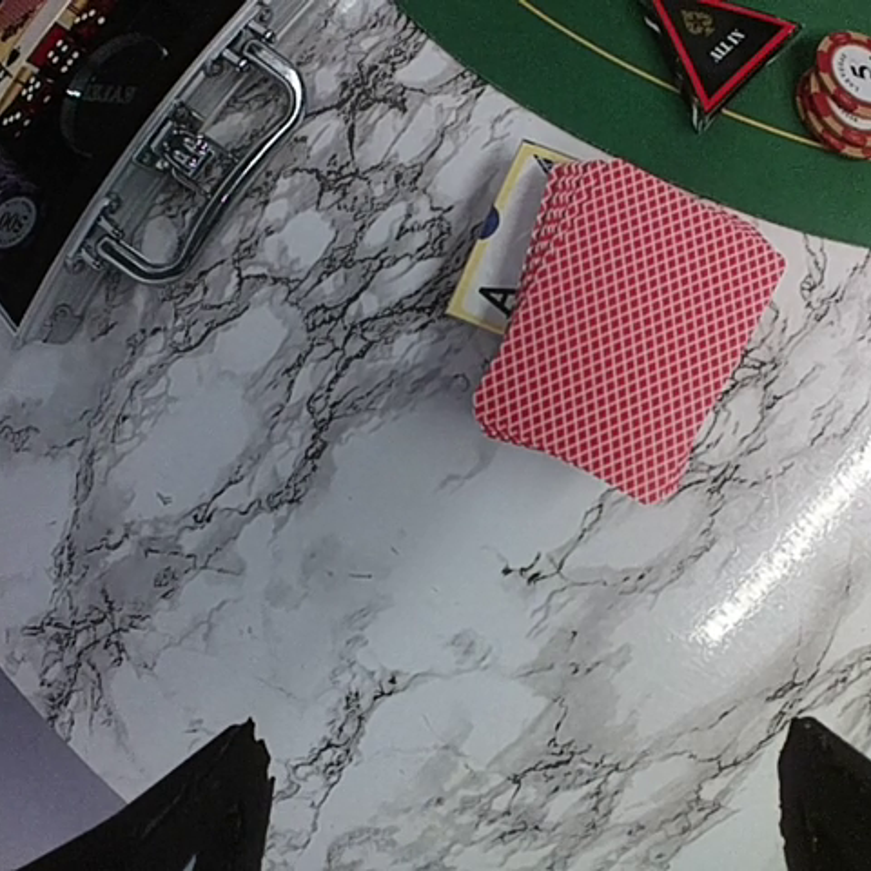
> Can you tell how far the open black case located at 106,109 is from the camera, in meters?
0.202
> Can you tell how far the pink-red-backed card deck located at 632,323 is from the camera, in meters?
0.173
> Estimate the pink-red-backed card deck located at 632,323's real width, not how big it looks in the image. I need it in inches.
2.7
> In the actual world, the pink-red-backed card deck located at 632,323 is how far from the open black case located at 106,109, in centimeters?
24.6
